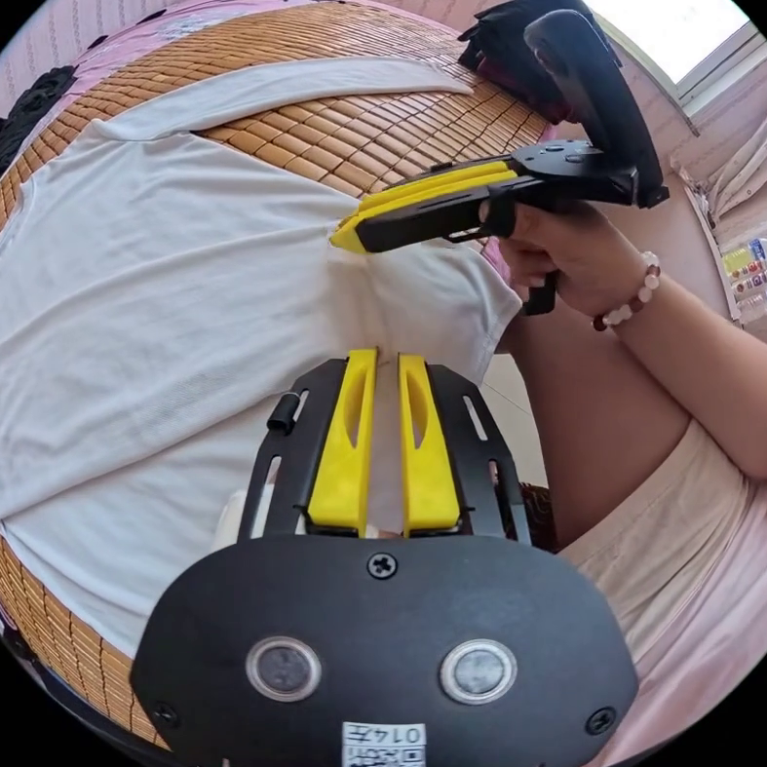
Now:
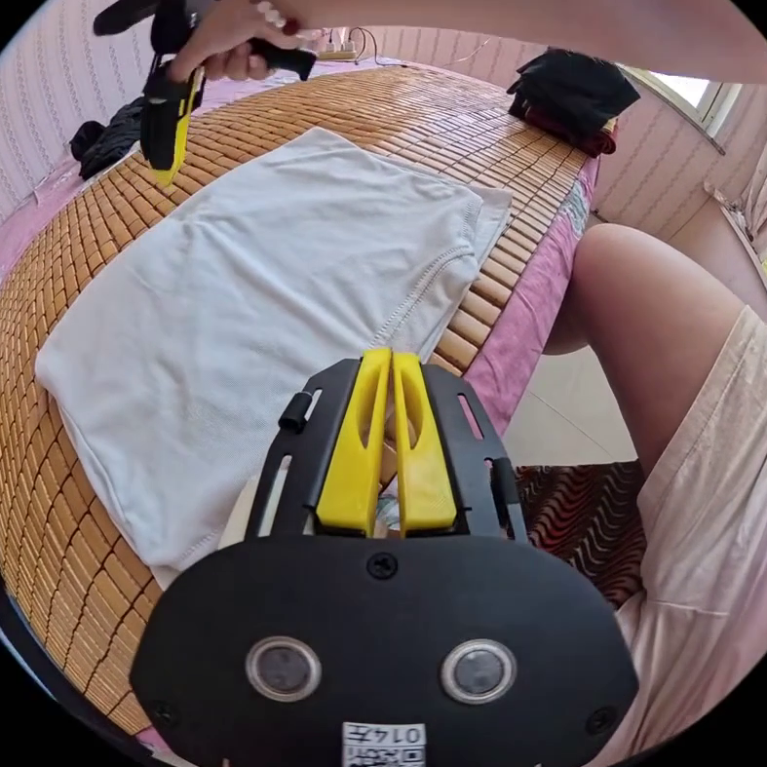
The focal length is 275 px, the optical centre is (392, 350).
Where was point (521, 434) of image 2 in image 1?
hidden
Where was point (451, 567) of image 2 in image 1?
on the gripper
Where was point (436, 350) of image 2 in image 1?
hidden
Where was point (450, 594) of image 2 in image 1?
on the gripper
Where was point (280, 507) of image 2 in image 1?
on the gripper
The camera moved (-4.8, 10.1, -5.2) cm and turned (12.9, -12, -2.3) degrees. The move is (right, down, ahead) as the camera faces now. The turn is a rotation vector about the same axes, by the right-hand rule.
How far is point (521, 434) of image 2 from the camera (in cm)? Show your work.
Match in image 1: hidden, so can't triangulate
Depth by eye ≈ 67.4 cm
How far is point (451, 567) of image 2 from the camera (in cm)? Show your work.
Match in image 1: it moves with the camera, so can't triangulate
Depth by eye ≈ 4.5 cm
